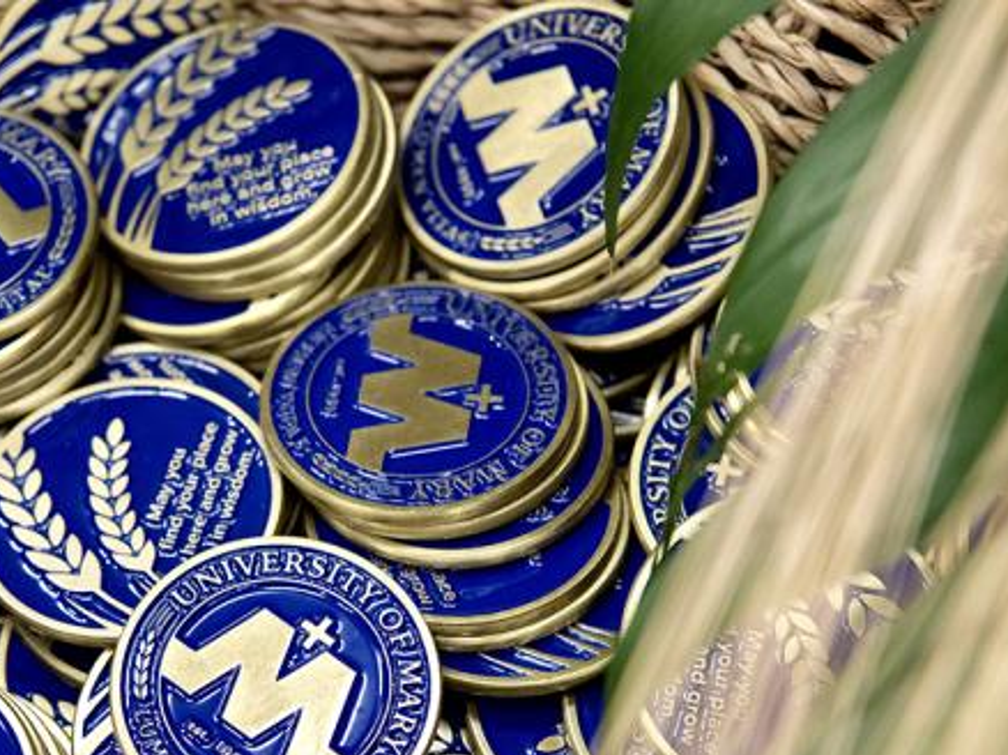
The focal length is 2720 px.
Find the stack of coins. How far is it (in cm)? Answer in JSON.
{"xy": [456, 468], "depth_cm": 36.4}
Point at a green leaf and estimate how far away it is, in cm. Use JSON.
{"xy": [804, 219], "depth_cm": 27.0}
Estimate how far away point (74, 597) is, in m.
0.374
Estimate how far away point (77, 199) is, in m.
0.390
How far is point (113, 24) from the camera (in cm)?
40.8
